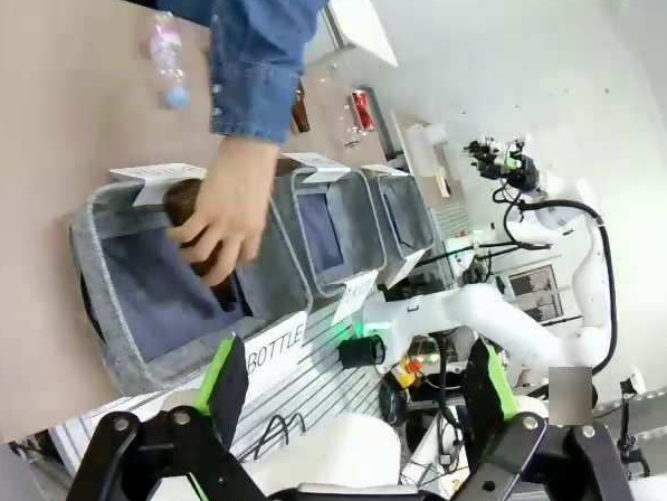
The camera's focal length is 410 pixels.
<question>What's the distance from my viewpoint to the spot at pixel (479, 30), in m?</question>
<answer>3.09 m</answer>
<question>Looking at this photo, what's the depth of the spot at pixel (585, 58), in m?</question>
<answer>2.68 m</answer>
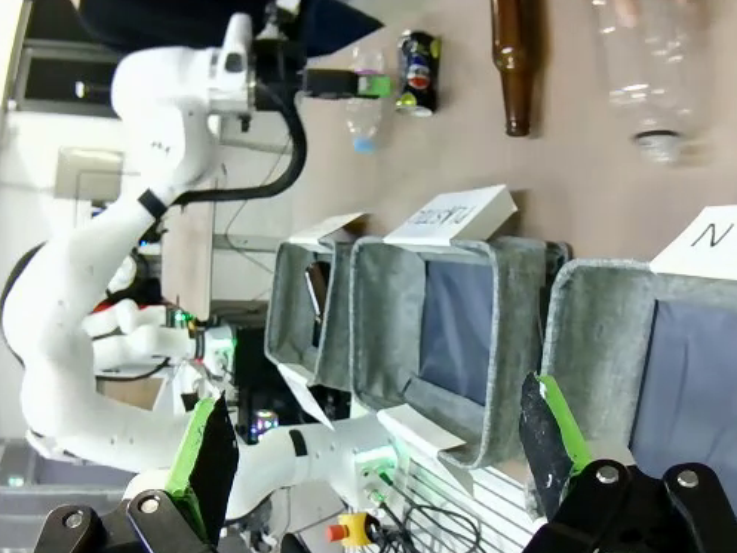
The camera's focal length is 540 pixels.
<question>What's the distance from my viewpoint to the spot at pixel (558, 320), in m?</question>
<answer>0.40 m</answer>
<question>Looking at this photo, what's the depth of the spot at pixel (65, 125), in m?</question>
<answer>5.23 m</answer>
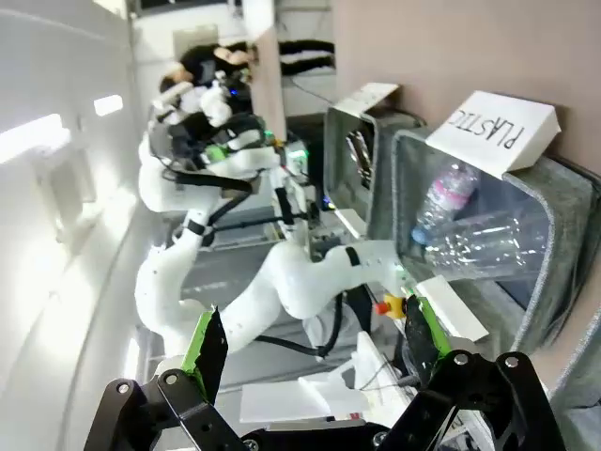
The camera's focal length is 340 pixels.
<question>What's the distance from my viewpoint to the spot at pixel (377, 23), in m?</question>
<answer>0.58 m</answer>
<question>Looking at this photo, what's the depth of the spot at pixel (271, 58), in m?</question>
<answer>1.62 m</answer>
